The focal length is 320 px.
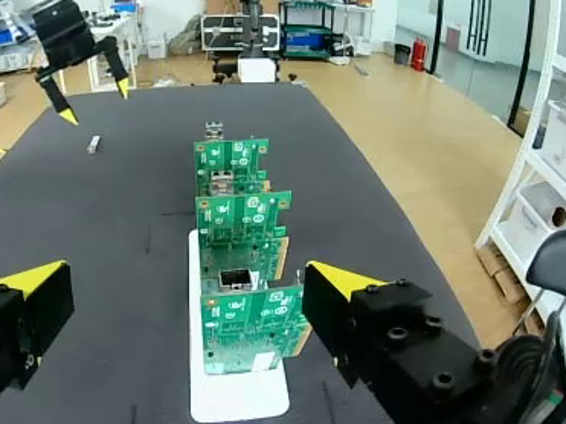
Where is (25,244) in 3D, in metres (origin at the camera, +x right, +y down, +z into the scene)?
(-0.318, 0.058, 0.313)

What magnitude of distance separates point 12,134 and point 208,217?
106.97 inches

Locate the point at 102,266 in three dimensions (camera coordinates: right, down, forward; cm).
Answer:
(-19.7, 6.8, 32.0)

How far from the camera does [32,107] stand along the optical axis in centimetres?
226.0

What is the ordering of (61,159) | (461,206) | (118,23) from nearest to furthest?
(61,159) → (461,206) → (118,23)

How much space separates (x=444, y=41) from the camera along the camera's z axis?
3679mm

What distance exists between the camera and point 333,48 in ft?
12.317

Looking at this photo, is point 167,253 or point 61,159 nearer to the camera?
point 167,253

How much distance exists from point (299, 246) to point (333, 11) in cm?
443.2

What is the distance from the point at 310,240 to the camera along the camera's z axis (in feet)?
1.299

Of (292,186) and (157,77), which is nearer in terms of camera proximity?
(292,186)

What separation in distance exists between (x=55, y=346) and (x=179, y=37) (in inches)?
162.62

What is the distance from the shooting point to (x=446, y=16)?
353.0 cm

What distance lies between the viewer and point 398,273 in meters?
0.363

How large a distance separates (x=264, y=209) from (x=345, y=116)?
8.061ft

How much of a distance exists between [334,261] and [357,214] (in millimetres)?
94

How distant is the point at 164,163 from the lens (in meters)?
0.487

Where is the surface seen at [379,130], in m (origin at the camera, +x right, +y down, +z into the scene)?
(0.757, -0.584, 2.347)

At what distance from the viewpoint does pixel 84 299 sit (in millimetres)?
282

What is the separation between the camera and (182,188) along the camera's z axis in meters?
0.446

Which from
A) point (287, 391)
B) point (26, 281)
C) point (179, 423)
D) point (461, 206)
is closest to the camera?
point (26, 281)

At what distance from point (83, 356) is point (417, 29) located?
5.234 metres

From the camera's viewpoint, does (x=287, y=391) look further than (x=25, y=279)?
Yes
